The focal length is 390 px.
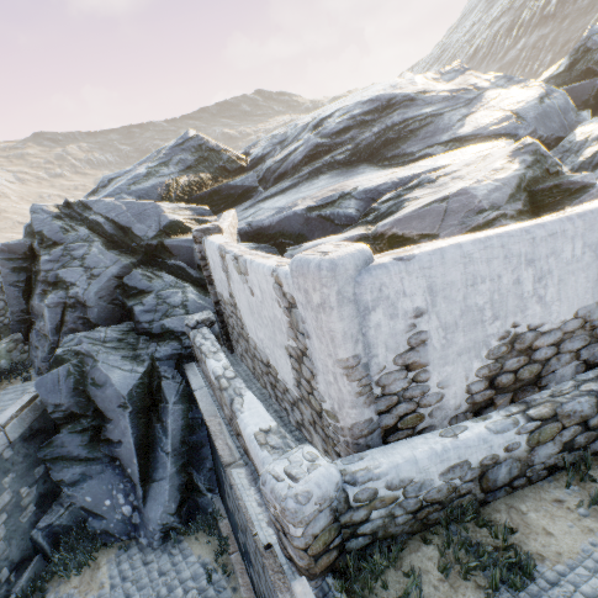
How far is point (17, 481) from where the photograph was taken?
9.10m

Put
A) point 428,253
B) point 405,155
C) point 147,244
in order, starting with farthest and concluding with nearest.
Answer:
point 405,155
point 147,244
point 428,253

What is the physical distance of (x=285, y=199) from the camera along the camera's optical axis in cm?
1529

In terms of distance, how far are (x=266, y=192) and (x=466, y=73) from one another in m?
12.0

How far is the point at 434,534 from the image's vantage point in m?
4.41

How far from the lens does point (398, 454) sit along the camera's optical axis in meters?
4.33

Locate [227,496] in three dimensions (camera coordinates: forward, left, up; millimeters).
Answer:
(8375, 1526, -4191)

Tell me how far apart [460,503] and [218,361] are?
4.80 m

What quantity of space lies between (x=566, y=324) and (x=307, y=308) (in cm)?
328

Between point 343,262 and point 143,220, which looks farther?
point 143,220

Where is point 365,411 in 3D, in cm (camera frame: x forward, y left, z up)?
(439, -74, -125)

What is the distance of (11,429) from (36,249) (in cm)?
554

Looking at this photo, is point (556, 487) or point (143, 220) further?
point (143, 220)

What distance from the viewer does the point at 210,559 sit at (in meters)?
8.47

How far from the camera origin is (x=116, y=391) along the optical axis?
9.42m

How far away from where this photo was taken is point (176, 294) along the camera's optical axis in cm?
1111

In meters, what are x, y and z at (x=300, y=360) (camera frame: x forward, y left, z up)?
(5.18, -0.01, -0.81)

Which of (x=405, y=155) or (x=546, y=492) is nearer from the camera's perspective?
(x=546, y=492)

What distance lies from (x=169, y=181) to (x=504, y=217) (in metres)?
13.6

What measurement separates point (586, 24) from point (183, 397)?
9278 cm

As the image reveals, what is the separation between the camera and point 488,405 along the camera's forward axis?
490 cm

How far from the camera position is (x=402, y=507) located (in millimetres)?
4310

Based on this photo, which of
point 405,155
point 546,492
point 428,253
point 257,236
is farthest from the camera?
point 405,155
